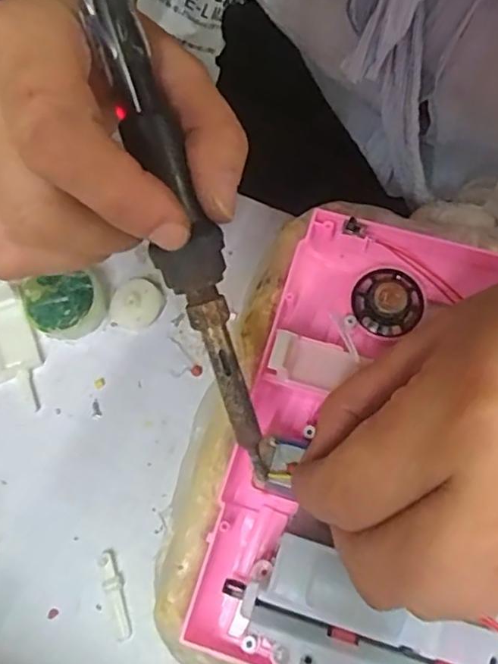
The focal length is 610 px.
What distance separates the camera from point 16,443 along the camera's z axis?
270mm

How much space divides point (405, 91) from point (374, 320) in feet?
0.314

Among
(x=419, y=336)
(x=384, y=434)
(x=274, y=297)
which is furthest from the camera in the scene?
(x=274, y=297)

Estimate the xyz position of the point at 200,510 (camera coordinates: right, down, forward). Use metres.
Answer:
(-0.016, 0.061, 0.220)

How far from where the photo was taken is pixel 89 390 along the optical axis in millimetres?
275

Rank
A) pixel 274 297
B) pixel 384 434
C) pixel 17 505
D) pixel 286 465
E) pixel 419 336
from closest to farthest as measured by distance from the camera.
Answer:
pixel 384 434 < pixel 419 336 < pixel 286 465 < pixel 274 297 < pixel 17 505

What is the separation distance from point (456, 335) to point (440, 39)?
0.425ft

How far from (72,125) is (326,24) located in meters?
0.144

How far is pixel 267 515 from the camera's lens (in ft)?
0.732

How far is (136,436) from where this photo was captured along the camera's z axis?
0.878 ft

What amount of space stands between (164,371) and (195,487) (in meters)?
0.066

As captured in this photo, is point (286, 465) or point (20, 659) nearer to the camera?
point (286, 465)

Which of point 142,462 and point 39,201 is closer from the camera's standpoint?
point 39,201

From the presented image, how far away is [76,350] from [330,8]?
0.183m

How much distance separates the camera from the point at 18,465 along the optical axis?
268 millimetres

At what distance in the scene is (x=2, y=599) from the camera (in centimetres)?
25.4

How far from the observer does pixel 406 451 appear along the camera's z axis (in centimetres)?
14.6

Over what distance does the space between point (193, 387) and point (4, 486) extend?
0.284 feet

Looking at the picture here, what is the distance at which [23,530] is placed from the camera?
0.260 meters

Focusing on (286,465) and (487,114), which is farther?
(487,114)

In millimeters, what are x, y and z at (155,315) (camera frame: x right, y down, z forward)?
(-42, -8, 279)

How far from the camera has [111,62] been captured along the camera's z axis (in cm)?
17.3

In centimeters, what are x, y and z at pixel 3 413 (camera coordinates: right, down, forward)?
(-10.6, 3.4, 27.5)
